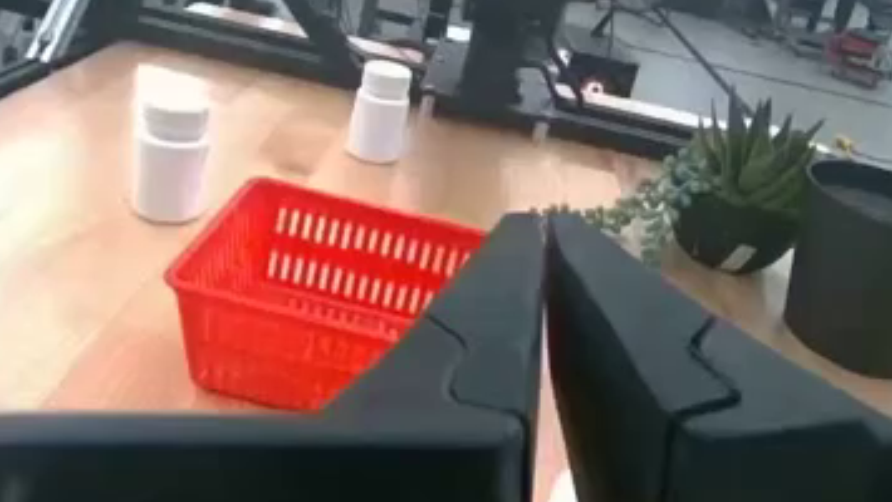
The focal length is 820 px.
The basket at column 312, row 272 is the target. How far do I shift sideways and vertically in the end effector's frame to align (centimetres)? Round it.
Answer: 9 centimetres left, 16 centimetres down
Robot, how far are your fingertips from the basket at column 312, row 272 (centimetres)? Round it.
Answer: 33 centimetres
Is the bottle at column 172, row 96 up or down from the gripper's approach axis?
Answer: down
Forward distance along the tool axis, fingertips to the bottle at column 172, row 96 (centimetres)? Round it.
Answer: 35 centimetres
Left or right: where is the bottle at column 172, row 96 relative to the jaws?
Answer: left
